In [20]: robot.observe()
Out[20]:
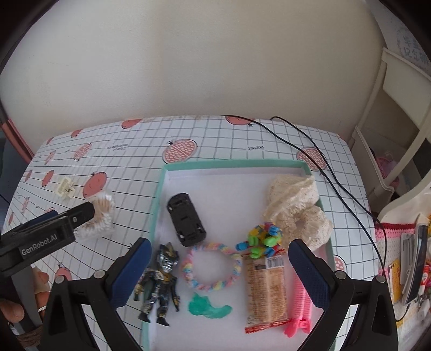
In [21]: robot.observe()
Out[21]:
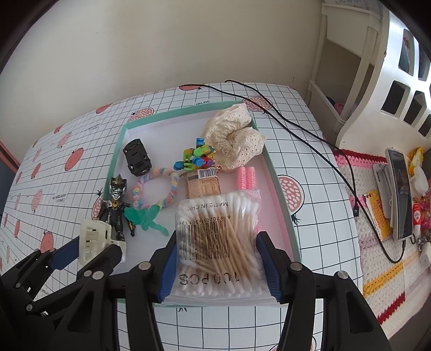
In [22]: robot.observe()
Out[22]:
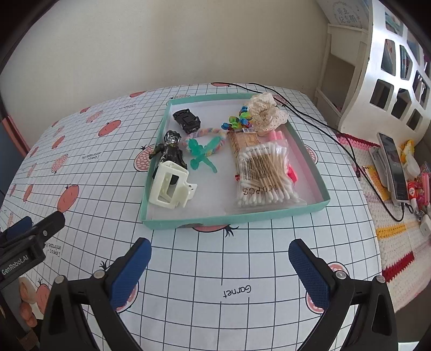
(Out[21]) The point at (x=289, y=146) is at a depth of 24.7 cm.
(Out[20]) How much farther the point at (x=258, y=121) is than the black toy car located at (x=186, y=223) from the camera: 14.3 cm.
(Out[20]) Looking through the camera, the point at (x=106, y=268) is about 19.1 cm away.
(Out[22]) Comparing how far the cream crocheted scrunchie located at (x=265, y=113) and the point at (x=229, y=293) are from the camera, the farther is the cream crocheted scrunchie located at (x=265, y=113).
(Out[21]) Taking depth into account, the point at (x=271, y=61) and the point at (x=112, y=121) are 46.3 cm apart.
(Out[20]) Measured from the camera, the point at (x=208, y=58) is 29.8 cm away.
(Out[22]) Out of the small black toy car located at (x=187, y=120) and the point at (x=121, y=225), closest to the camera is the point at (x=121, y=225).
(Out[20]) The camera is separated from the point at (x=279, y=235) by 16.6 cm.
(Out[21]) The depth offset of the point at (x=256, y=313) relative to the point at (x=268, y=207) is -5.2 cm.
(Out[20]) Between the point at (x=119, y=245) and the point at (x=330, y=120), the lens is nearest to the point at (x=119, y=245).
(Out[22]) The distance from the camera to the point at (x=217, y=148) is 25.0 cm.
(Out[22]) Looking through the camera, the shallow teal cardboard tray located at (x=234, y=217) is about 17.4 cm away.
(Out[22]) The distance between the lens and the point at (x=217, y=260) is 17.2 cm.
